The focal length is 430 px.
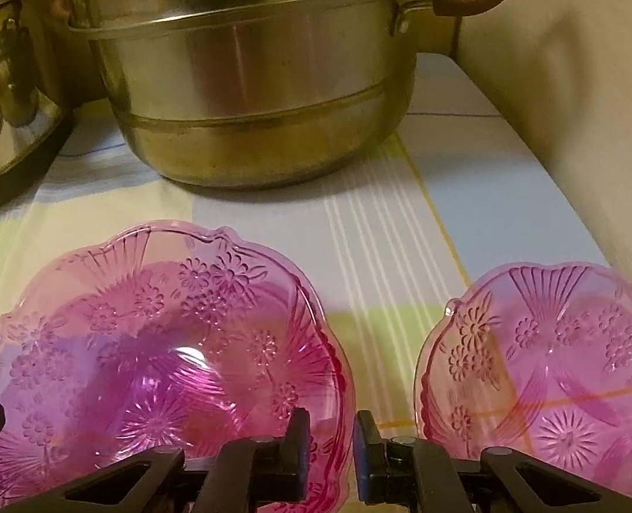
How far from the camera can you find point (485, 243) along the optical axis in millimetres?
287

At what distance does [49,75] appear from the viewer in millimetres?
378

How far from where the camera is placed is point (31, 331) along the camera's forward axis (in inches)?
6.83

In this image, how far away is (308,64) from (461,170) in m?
0.160

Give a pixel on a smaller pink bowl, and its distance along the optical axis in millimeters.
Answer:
(574, 384), 210 millimeters

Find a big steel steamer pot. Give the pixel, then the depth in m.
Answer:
(250, 51), 0.237 m

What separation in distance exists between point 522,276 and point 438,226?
91 mm

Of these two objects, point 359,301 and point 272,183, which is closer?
point 359,301

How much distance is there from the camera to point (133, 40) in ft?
0.783

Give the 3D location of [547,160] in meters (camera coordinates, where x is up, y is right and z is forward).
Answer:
(0.094, 0.208, 0.355)

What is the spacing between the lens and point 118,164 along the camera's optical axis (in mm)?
380

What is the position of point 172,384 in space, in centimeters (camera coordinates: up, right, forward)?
(-5.8, -6.7, 19.1)

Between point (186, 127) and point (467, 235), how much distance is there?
20.4 cm

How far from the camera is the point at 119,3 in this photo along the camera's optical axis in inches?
8.71

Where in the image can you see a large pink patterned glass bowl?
(156,361)

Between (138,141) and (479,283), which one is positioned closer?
(479,283)

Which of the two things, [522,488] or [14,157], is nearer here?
[522,488]

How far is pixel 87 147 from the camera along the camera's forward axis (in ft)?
1.340

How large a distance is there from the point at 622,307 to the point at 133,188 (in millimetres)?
371

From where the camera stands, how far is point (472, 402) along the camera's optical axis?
0.203 metres
